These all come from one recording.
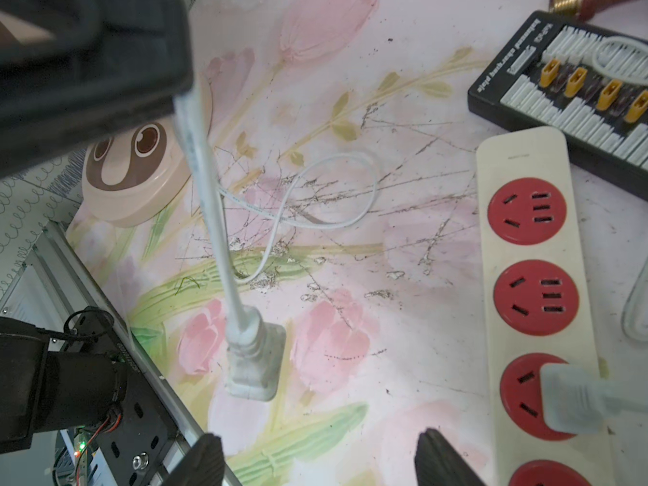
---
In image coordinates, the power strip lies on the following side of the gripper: right.
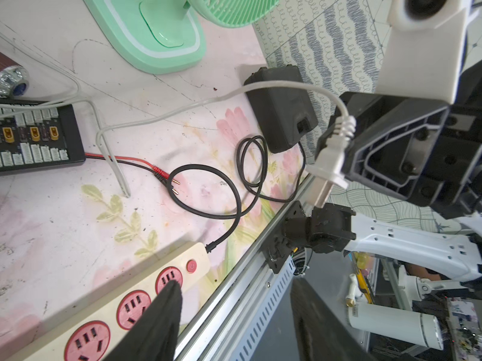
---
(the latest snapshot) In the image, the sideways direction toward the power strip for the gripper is left.
